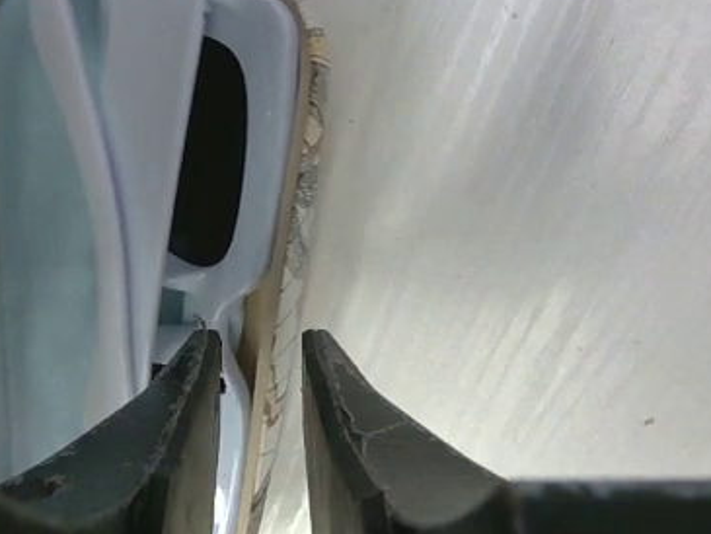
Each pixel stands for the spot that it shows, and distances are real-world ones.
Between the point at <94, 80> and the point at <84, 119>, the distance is 0.7 cm.
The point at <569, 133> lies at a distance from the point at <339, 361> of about 6.2 cm.
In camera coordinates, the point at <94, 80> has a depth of 12.8 cm.
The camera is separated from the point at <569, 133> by 14.5 cm.
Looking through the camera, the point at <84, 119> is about 12.8 cm away.
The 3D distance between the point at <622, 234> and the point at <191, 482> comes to 10.1 cm.
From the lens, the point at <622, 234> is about 15.1 cm away.
